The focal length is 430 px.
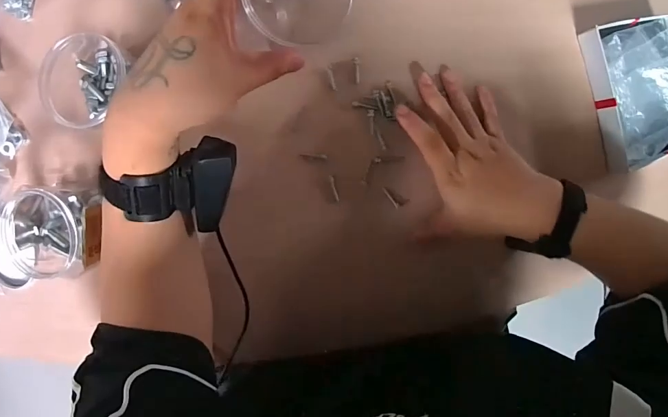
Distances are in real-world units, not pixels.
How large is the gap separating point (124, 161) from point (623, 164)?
0.513 m

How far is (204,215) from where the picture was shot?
0.313 meters

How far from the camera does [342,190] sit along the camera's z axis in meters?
0.415

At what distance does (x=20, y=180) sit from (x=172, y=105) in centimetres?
28.1

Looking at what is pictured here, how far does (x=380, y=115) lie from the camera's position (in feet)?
1.350

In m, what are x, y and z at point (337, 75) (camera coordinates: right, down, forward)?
(0.005, -0.130, 0.402)

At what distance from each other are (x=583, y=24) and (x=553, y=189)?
0.829 ft

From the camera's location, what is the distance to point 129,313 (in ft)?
1.023

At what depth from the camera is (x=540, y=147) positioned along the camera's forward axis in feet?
1.471

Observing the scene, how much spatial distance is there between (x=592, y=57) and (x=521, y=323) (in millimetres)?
429

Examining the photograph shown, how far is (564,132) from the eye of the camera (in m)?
0.441

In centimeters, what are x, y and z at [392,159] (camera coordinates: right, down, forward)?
(5.9, -4.8, 41.9)

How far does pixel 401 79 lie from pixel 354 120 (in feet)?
0.211

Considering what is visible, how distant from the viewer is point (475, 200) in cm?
37.5

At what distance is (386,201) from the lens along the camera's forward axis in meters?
0.423

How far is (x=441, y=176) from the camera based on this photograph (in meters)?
0.394

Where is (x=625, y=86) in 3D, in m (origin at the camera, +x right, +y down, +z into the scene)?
(0.379, -0.135, 0.431)
